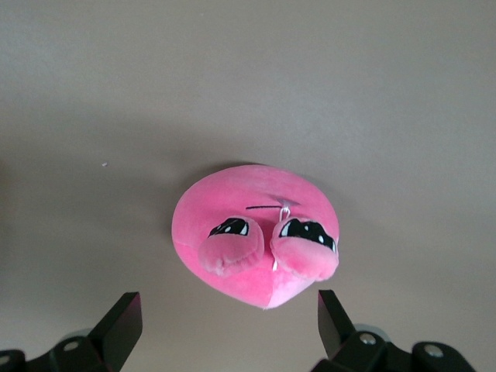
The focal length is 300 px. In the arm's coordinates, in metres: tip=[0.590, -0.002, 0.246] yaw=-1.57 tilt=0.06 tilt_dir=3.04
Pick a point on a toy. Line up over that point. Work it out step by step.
Toy: pixel (256, 232)
Going straight down, the gripper lands at: (234, 257)
Gap right in the image ≈ 0.016 m
Gap up in the image ≈ 0.010 m
Image right, in the arm's axes = (cos(yaw), sin(yaw)) = (cos(-1.57), sin(-1.57)) = (0.001, -1.000)
Image up, in the arm's axes = (-sin(yaw), cos(yaw)) = (1.000, 0.001)
Move = gap right × image right + gap up × image up = 0.016 × (0.001, -1.000) + 0.010 × (1.000, 0.001) = (0.010, -0.016) m
Goal = tip + move = (0.590, -0.002) + (0.010, -0.016) = (0.600, -0.018) m
Length of the move = √(0.010² + (-0.016)²) = 0.019 m
Lined up to begin with (within 0.02 m)? 0.019 < 0.02, so yes
